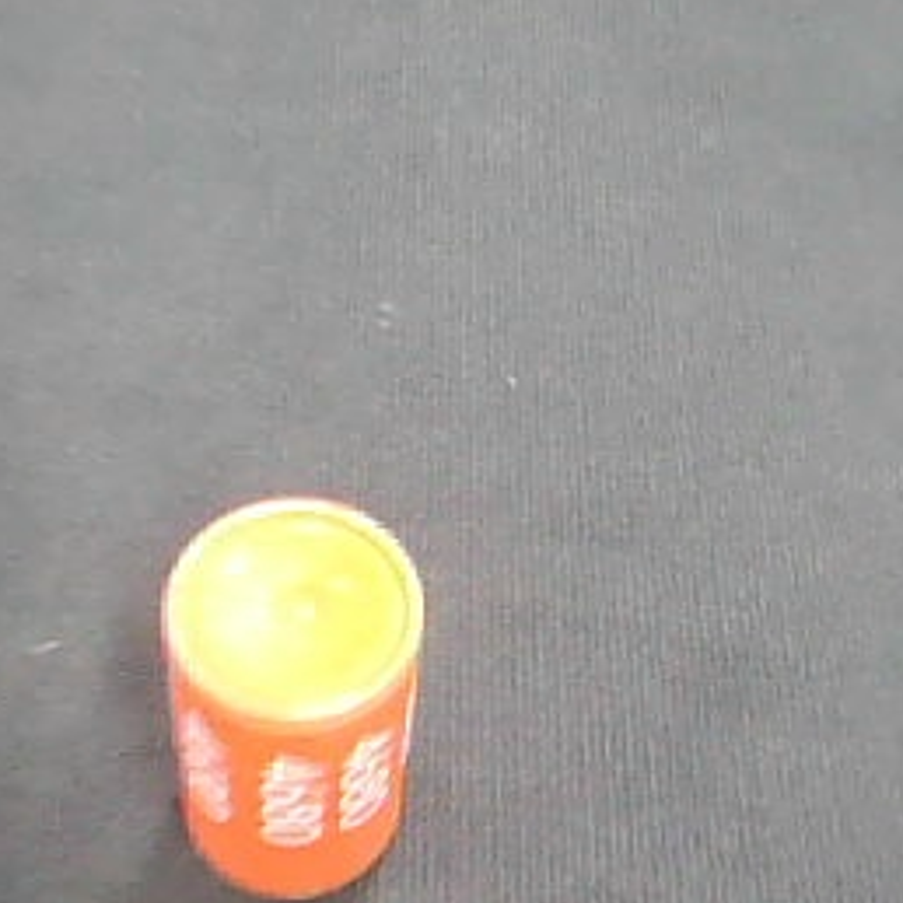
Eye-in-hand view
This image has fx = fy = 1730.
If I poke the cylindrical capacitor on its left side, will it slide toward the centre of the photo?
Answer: Yes
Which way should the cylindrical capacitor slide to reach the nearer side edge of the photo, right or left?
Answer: Left
